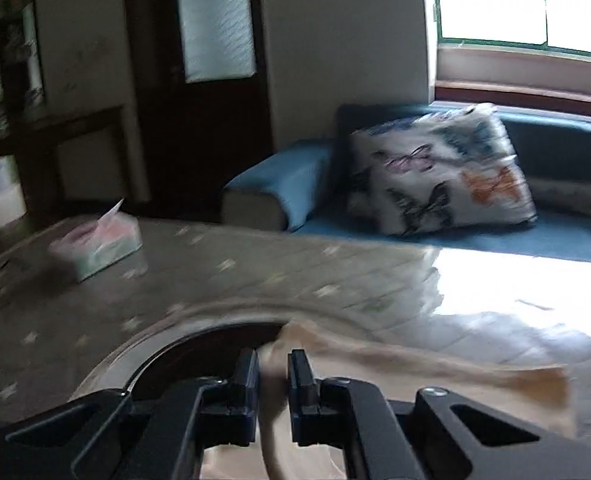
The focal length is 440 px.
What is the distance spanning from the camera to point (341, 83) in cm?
199.1

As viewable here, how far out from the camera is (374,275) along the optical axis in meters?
0.56

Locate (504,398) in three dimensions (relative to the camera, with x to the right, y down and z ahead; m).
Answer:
(0.183, 0.135, 0.335)

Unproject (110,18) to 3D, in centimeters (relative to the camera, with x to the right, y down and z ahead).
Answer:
(-107.8, -133.4, 223.3)

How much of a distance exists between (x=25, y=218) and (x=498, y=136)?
130.95 inches

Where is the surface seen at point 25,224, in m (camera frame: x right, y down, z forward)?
(-2.053, -0.133, 2.939)

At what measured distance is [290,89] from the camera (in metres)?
2.09

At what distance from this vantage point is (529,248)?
4.344ft

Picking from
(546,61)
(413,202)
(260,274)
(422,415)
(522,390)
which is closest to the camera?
(422,415)

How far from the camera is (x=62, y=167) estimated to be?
2.75 metres

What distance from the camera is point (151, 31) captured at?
7.748ft

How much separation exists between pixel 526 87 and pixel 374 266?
7.116 ft

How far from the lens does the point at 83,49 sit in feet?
7.80

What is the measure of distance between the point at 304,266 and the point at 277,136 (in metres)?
1.72

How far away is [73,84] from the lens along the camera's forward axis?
2.49 m

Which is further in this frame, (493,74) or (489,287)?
(493,74)

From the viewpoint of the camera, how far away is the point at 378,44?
186.1 cm

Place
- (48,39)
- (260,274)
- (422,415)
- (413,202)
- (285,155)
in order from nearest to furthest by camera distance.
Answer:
1. (422,415)
2. (260,274)
3. (413,202)
4. (285,155)
5. (48,39)

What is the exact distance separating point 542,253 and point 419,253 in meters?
0.93

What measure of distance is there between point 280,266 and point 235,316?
0.418ft

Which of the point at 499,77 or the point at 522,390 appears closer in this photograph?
the point at 522,390

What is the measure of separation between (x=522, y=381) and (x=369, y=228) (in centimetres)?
119.8
